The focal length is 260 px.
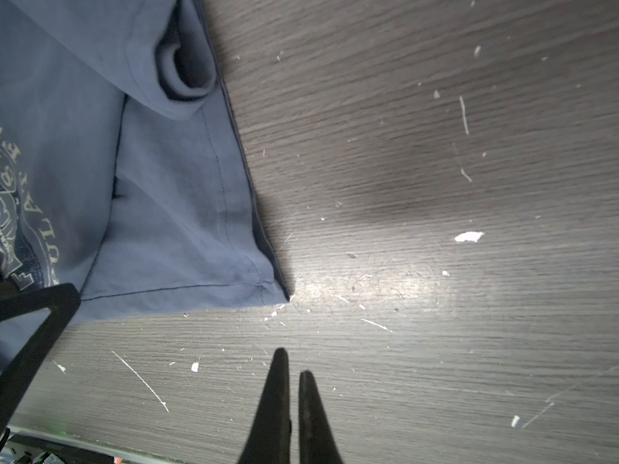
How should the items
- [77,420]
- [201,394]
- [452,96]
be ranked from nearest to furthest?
1. [452,96]
2. [201,394]
3. [77,420]

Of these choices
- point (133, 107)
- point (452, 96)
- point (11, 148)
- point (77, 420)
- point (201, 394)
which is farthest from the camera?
point (77, 420)

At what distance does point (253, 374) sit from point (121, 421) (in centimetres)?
21.5

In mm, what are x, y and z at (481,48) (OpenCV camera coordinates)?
(74, -74, 113)

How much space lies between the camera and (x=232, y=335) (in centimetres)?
20.5

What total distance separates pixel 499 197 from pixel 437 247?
3.6 centimetres

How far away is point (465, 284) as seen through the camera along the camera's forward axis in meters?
0.143

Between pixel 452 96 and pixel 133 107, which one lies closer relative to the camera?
pixel 452 96

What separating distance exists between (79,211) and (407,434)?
275mm

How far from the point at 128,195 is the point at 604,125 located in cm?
26.5

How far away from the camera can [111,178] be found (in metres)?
0.177

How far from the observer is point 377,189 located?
0.468 feet

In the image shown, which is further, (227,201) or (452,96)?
(227,201)

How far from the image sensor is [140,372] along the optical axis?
258 mm

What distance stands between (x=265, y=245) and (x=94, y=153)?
122 mm

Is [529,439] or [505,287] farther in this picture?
[529,439]

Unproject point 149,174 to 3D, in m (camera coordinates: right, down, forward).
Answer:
(-0.103, -0.035, 0.168)

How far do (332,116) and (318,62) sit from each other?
0.025 m

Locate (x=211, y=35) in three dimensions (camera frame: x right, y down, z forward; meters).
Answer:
(-0.054, -0.100, 0.143)

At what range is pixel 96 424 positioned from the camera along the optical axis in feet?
1.051

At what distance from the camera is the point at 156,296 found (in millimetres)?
215

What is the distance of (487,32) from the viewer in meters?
0.111

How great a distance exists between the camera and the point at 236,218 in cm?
16.6
